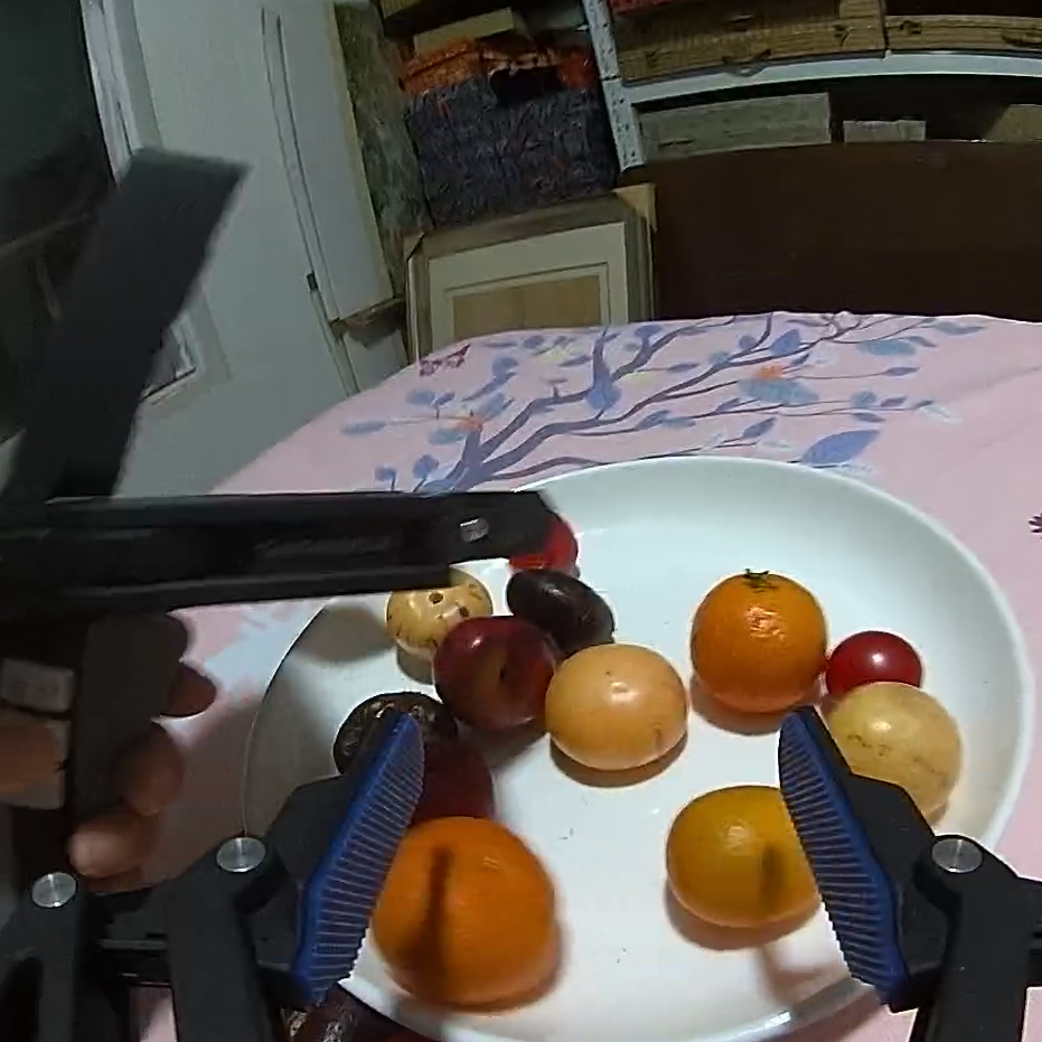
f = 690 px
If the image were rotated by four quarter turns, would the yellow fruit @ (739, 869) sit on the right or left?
right

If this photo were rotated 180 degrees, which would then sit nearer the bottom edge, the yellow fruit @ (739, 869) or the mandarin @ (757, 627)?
the mandarin

